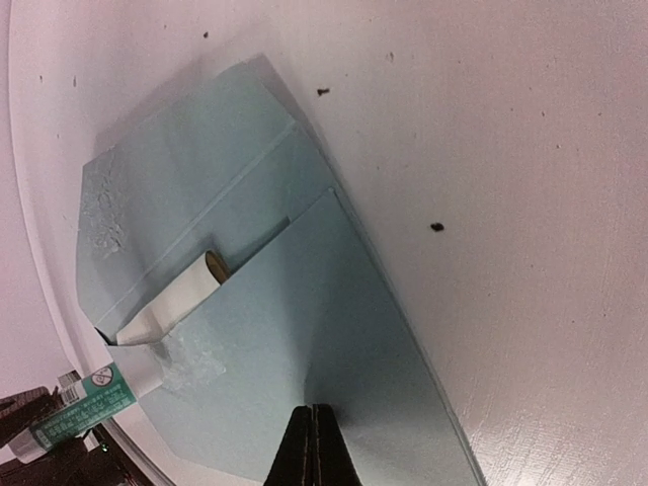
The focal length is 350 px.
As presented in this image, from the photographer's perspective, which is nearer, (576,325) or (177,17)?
(576,325)

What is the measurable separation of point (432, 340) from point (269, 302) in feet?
0.139

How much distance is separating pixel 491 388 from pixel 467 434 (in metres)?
0.016

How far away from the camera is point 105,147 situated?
134mm

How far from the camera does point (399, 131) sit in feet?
0.194

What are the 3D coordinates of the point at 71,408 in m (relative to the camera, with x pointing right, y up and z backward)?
(-0.094, -0.063, -0.100)

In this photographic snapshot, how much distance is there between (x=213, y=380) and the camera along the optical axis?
0.396 ft

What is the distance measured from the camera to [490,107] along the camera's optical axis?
0.160 ft

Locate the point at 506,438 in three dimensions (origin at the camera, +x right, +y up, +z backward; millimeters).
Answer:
(42, -44, -61)

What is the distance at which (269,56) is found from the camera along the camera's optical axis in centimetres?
7.0

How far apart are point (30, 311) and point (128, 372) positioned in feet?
1.596

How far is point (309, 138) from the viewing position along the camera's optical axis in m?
0.071

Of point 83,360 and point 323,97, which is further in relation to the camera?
point 83,360

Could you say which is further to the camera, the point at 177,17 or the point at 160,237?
the point at 160,237

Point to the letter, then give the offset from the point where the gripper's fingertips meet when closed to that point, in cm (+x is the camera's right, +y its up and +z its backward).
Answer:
(216, 265), offset (-2.8, 4.6, -0.2)

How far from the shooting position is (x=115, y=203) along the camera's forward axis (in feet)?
0.420

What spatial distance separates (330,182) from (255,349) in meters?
0.056

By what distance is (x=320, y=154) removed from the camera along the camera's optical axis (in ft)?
0.231
